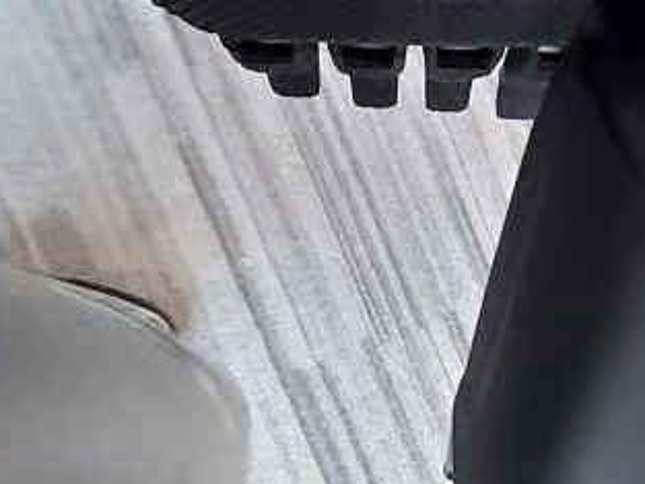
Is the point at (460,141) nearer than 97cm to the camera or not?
yep

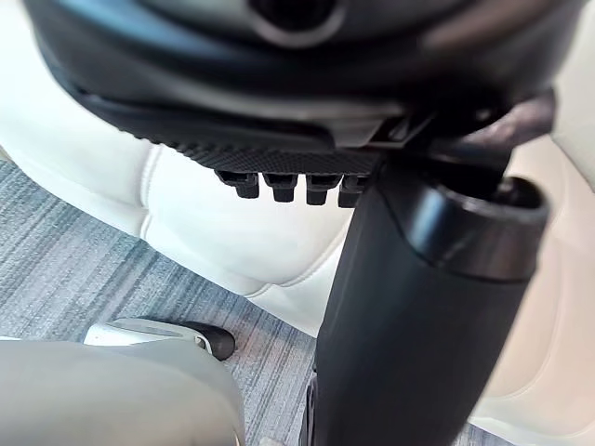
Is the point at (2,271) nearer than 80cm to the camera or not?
yep

